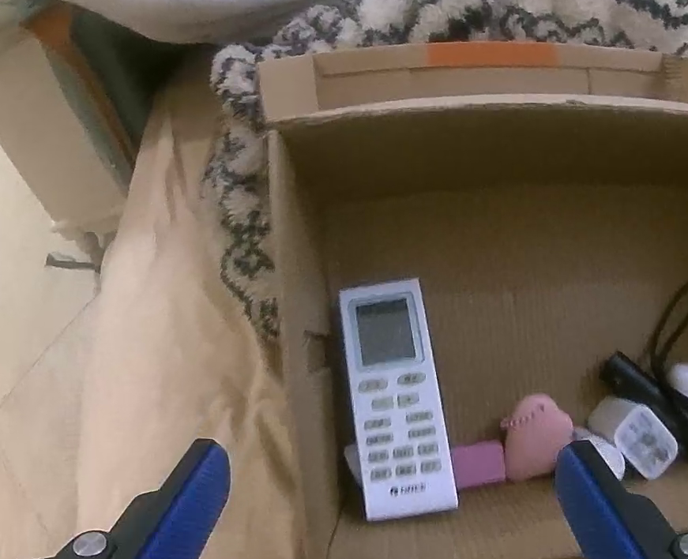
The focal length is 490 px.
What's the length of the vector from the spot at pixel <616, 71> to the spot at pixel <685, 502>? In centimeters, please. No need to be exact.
Approx. 33 centimeters.
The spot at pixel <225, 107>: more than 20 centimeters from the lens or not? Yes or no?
Yes.
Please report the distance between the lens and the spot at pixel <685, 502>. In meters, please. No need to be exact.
Approx. 0.18 meters.
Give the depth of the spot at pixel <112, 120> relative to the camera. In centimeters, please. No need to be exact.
Approx. 50 centimeters.
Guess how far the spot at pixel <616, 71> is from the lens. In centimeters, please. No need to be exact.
Approx. 33 centimeters.
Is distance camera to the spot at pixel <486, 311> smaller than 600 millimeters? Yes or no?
Yes.
